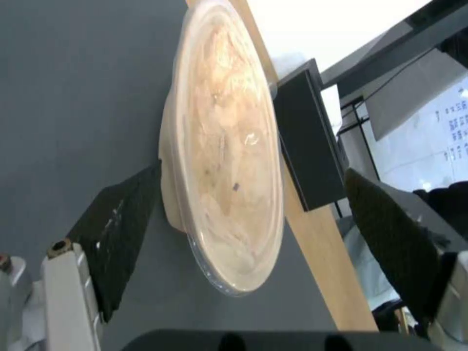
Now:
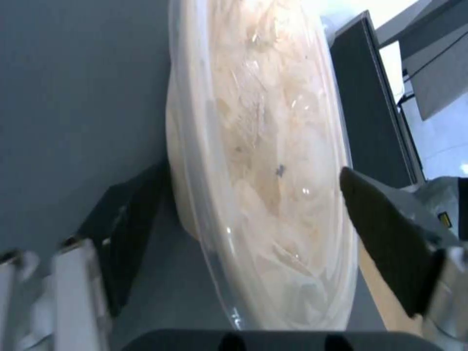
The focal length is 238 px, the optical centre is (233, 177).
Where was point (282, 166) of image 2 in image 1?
[236, 184]
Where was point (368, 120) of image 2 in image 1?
[313, 146]
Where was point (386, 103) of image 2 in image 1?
[325, 135]
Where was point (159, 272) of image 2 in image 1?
[153, 255]
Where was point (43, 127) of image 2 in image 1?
[85, 166]
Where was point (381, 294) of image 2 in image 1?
[329, 288]
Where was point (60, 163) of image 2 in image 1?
[95, 186]
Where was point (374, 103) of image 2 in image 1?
[316, 134]
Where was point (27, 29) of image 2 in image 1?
[75, 107]
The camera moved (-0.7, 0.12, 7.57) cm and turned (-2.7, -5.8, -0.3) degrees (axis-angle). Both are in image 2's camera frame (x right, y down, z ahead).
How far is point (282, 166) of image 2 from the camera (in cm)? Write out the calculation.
In image 1: (236, 184)
Lens distortion: small
With the camera's turn undone = (236, 184) rotated by (2.7, 5.8, 0.3) degrees = (260, 173)
Shift in x = 260 − 282 = -22 px
Pixels from centre = 260 − 233 = 27 px
Depth = (focal length × move right − pixels from centre × move ahead) / shift = (238 × (-0.7) − 27 × 7.57) / (-22) = (-166.6 − 204.39) / (-22) = -370.99 / (-22) = 16.9 cm
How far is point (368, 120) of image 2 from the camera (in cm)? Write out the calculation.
In image 1: (313, 146)
Lens distortion: small, but non-square pixels can throw off triangulation
Estimated depth ≈ 35.3 cm
